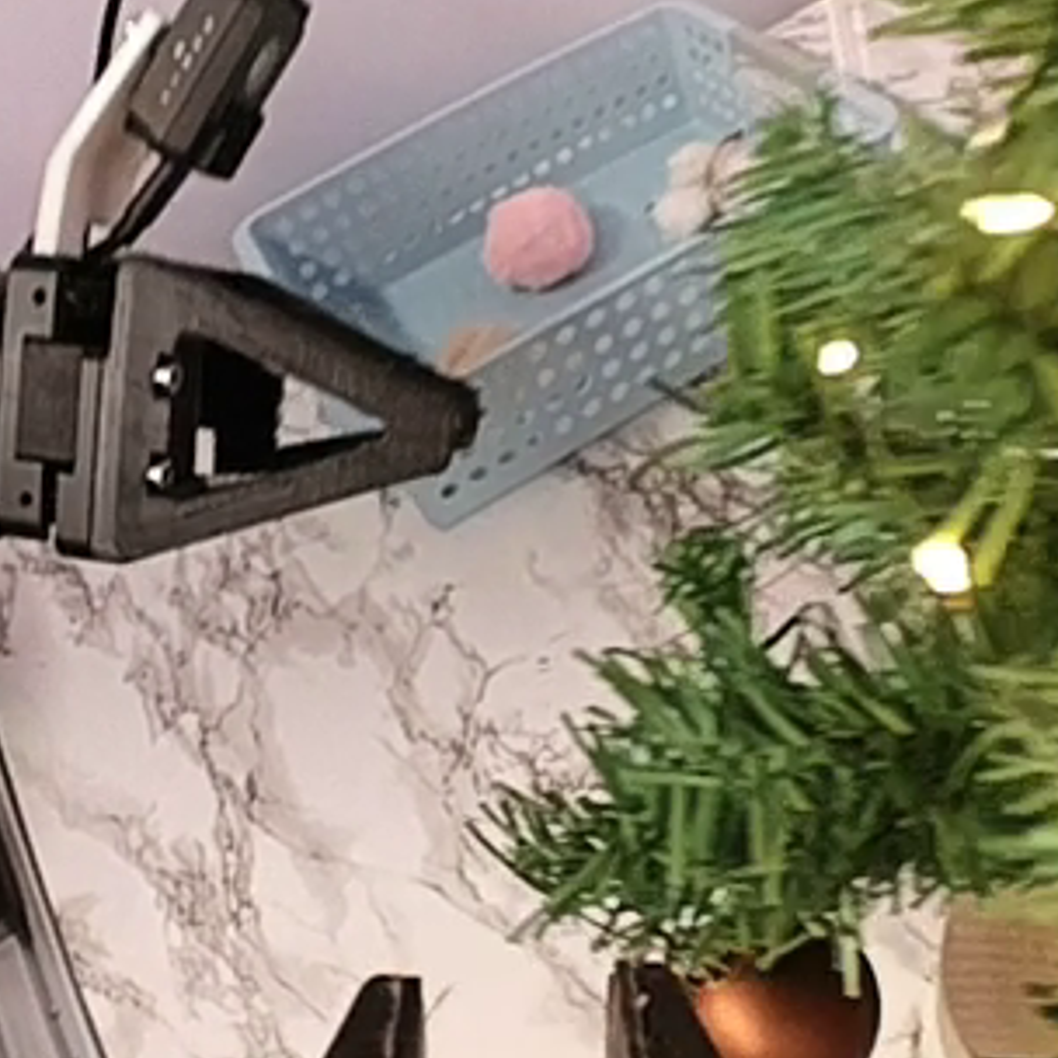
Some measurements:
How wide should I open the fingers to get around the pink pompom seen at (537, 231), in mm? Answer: about 58 mm
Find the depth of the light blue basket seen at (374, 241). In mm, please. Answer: about 675 mm
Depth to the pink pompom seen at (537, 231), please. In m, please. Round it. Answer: about 0.63 m
